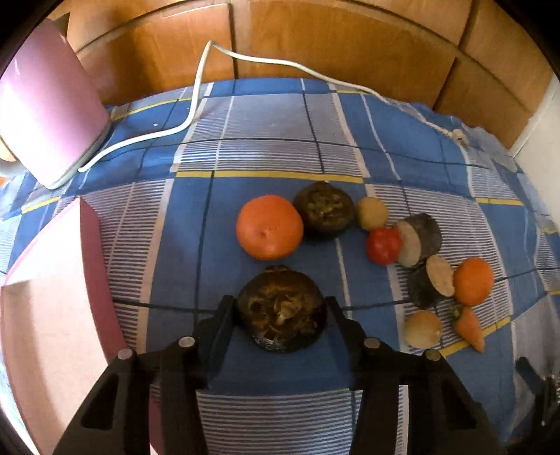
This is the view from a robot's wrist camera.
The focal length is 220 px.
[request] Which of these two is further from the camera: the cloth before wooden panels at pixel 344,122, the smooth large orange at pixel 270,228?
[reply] The cloth before wooden panels
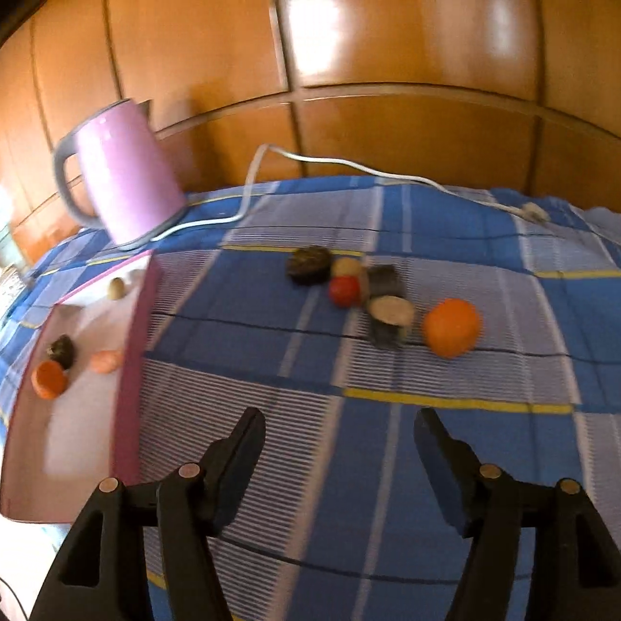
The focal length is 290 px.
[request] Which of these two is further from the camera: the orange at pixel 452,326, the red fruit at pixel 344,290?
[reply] The red fruit
